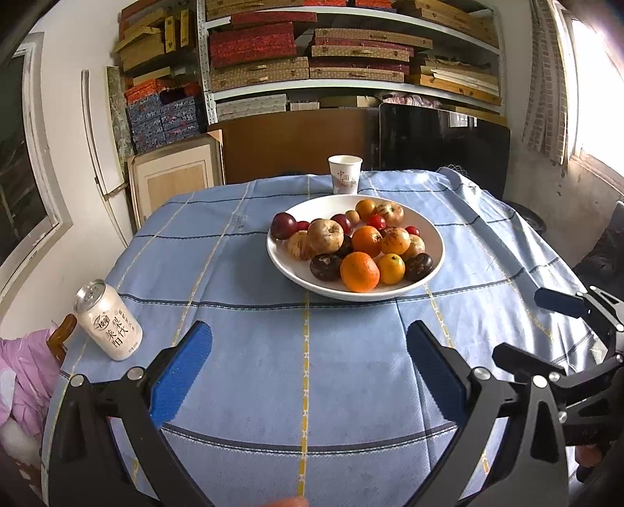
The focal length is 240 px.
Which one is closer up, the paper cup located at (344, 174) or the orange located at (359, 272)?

The orange

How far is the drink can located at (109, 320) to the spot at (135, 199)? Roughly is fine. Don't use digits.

One hundred thirty-eight centimetres

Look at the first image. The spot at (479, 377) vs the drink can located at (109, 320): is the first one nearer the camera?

Yes

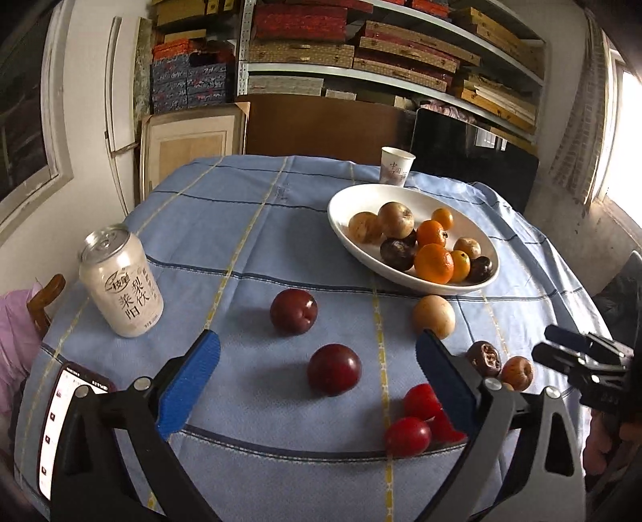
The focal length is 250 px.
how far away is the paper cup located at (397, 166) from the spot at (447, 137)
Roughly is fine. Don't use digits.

Ninety-three centimetres

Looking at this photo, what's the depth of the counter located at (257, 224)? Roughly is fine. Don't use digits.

Thirty-three centimetres

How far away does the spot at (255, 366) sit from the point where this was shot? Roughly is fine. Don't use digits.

Eighteen centimetres

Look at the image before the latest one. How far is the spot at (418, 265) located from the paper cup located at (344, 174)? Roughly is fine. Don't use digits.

Twenty-eight centimetres

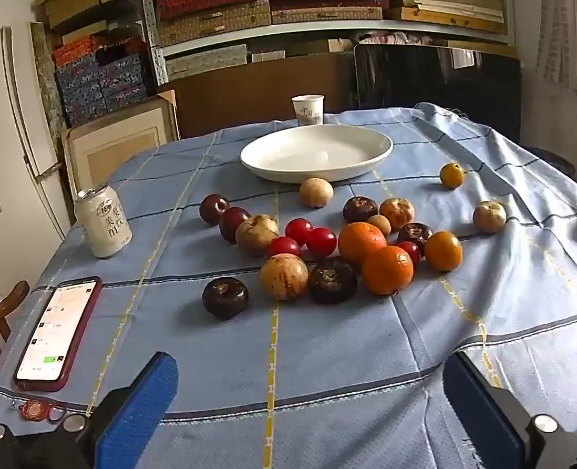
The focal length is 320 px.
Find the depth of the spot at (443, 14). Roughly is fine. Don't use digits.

One hundred twenty-one centimetres

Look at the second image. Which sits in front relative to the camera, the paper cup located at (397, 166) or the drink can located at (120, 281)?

The drink can

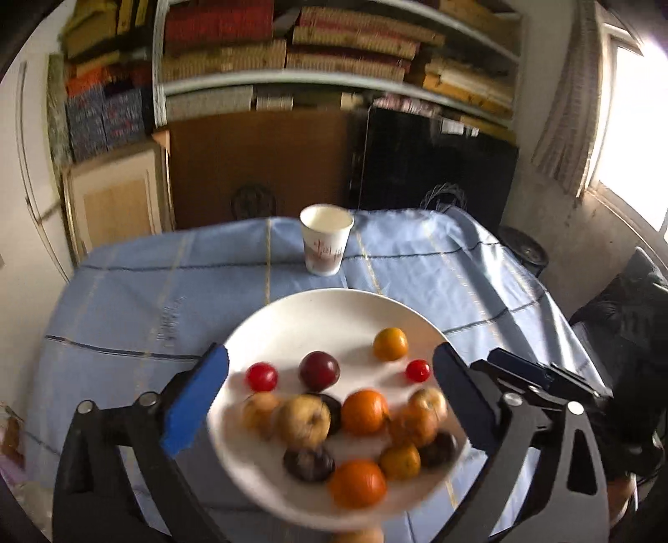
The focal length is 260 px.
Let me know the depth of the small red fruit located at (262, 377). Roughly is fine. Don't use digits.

Twenty-two centimetres

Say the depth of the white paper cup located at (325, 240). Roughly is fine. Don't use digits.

Thirty-three centimetres

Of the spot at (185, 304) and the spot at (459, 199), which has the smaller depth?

The spot at (185, 304)

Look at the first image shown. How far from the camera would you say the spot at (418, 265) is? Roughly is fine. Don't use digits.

Twenty-seven centimetres

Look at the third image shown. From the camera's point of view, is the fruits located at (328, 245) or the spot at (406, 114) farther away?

The spot at (406, 114)

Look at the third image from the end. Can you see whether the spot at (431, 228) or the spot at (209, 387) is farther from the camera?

The spot at (431, 228)

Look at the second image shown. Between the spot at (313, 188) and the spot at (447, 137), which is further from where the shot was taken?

The spot at (447, 137)

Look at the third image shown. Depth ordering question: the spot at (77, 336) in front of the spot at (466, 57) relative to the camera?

Yes

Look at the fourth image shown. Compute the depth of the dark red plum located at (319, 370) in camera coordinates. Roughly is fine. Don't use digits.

Twenty-two centimetres

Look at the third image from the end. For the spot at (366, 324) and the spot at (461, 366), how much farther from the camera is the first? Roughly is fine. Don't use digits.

Fifteen centimetres

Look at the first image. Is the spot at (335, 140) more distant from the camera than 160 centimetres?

No

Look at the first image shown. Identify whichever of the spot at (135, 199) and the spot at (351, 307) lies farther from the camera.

The spot at (135, 199)

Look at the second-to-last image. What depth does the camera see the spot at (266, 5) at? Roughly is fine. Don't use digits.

One hundred twenty-two centimetres

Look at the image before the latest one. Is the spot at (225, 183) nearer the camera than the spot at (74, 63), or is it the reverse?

The spot at (225, 183)

